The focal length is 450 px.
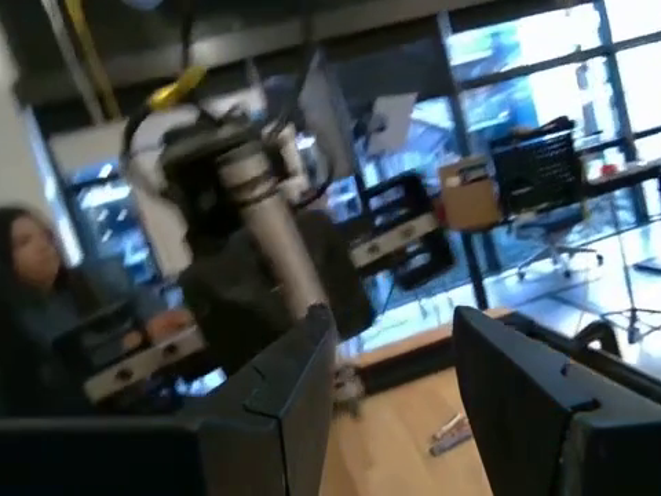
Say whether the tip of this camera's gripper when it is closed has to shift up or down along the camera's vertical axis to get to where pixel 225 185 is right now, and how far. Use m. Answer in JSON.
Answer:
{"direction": "up", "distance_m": 0.048}

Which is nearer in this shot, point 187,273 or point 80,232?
point 187,273

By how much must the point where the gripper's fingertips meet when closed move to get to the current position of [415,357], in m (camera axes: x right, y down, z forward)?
(0.125, 0.164, 0.629)

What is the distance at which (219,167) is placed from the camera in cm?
21.2

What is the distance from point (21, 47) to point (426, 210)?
3.982m

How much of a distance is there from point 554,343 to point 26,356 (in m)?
0.738

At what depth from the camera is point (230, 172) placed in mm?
212

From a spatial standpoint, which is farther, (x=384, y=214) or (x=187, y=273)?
(x=384, y=214)

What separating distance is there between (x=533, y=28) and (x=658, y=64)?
3.862 feet

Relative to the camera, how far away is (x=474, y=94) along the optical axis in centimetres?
364.9

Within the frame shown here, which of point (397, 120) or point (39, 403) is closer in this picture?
point (39, 403)

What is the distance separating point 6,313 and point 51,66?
3368mm

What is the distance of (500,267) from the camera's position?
3699 millimetres

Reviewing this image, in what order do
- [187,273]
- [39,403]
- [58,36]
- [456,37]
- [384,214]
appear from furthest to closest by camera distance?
[456,37], [58,36], [39,403], [384,214], [187,273]

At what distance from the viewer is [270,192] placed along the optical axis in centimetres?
21.7

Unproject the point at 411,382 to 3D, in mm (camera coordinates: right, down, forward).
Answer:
(126, 207, 684)

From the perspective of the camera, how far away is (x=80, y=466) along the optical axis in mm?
36

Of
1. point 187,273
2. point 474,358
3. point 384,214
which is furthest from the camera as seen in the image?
point 384,214

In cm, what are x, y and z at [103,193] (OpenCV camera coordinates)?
(-169.6, -41.1, 345.1)

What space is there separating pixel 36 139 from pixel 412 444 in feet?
12.217

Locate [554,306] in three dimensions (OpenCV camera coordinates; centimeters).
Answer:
(151.8, 39.5, 292.2)

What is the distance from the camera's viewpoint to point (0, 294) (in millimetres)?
611

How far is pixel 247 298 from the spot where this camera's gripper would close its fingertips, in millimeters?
83

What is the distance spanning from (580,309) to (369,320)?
3.030 m

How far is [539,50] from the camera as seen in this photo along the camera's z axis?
3.632m

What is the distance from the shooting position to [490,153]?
217.6cm

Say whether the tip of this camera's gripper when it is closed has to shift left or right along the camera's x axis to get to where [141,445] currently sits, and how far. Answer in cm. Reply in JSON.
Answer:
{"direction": "left", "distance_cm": 3.2}
